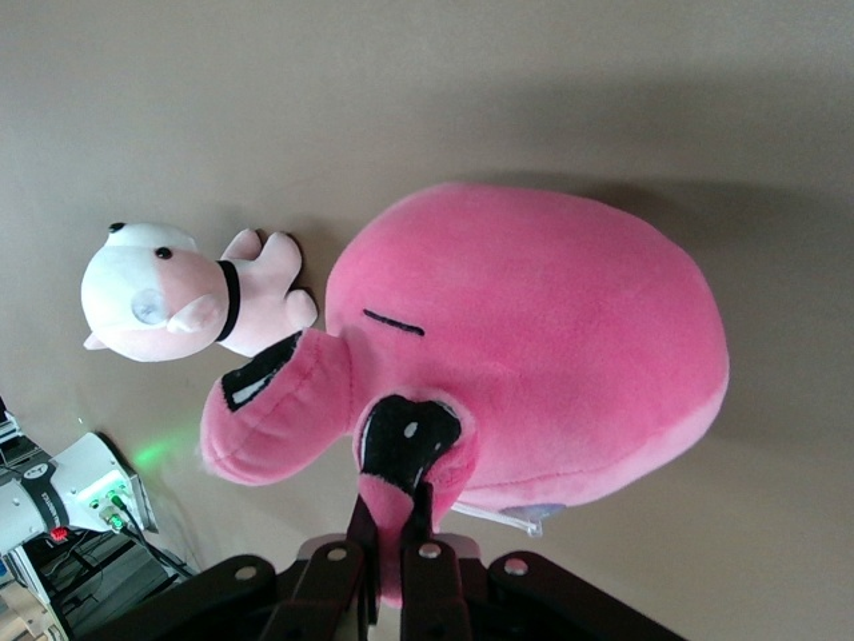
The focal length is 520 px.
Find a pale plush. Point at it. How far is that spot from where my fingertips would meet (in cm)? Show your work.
Where the fingertips would meet: pixel (396, 510), depth ≈ 16.4 cm
Pale plush: pixel (174, 293), depth ≈ 38.3 cm
Forward = object depth - fingertip depth = 38.3 - 16.4 = 21.9 cm
Right of the fingertips ≈ -18.0 cm
Down from the fingertips ≈ -8.2 cm
Total distance = √(forward² + right² + down²) = √(21.9² + (-18.0)² + (-8.2)²) = 29.5 cm
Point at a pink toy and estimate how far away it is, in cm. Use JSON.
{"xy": [534, 346], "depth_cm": 18.4}
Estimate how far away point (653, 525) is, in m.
0.38
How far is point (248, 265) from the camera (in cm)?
45.6
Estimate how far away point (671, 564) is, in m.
0.39
